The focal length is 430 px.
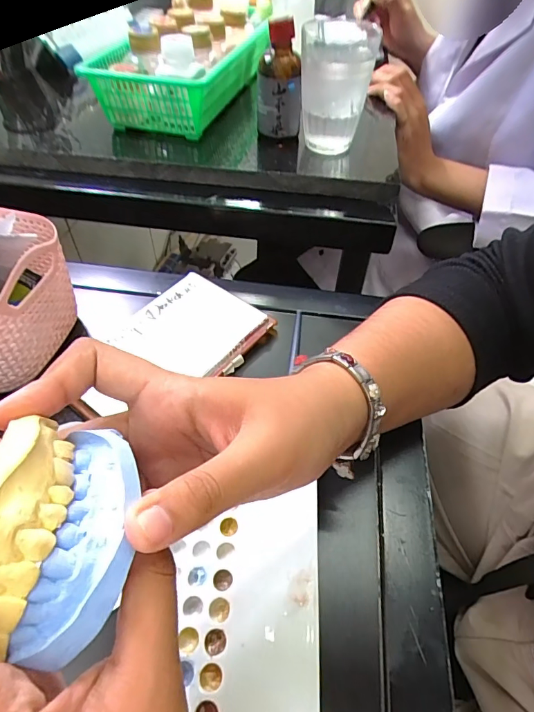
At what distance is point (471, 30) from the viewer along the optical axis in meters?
0.559

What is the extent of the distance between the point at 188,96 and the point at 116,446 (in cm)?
35.5

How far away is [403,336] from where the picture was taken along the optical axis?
0.806 feet

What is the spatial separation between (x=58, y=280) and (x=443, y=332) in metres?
0.264

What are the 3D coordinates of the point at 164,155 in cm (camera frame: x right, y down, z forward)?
(-10.7, -21.1, 44.7)

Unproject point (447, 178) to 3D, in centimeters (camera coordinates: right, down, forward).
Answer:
(23.3, -23.0, 55.0)

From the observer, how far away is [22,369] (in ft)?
0.964

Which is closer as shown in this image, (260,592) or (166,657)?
(166,657)

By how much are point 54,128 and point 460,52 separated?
0.596m

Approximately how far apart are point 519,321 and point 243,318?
0.199 meters

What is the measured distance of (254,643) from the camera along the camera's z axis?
8.28 inches

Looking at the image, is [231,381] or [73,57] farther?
[73,57]

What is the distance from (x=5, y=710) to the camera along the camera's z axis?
0.098 meters

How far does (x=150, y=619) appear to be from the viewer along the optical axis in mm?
128

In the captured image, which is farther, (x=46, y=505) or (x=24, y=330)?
(x=24, y=330)

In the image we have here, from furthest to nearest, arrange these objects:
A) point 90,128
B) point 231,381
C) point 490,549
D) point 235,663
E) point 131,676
point 90,128, point 490,549, point 235,663, point 231,381, point 131,676

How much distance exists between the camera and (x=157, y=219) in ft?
1.311

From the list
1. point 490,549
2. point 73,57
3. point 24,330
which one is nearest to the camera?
point 24,330

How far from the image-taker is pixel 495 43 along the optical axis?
49.2 centimetres

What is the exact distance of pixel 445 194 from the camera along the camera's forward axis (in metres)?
0.565

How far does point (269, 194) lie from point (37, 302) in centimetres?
22.6

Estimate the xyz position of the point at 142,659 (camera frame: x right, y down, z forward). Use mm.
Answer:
(-36, 87, 122)
